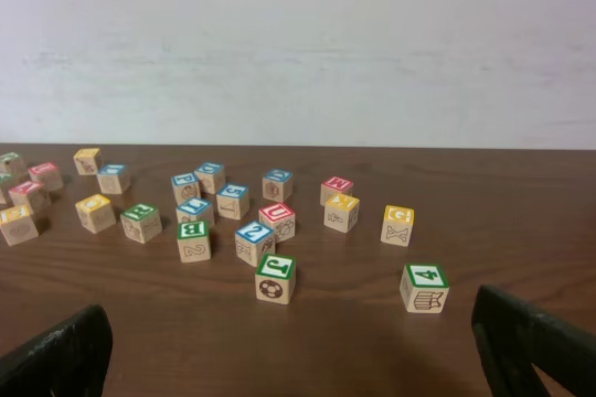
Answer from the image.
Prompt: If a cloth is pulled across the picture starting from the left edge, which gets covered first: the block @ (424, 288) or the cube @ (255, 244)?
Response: the cube

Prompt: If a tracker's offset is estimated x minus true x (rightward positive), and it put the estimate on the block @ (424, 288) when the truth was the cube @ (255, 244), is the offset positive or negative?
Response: positive

